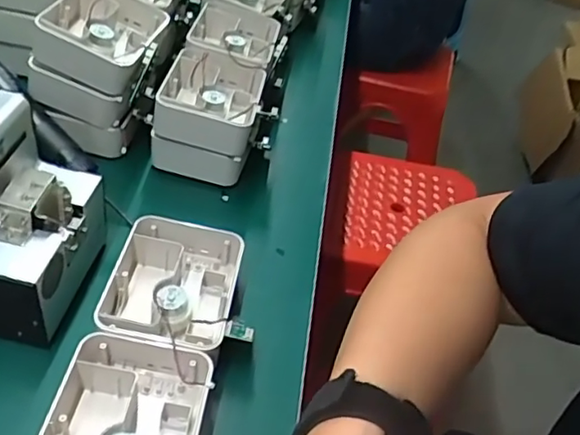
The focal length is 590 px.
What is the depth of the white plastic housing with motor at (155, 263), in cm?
49.1
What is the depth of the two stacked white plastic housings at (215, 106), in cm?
63.7
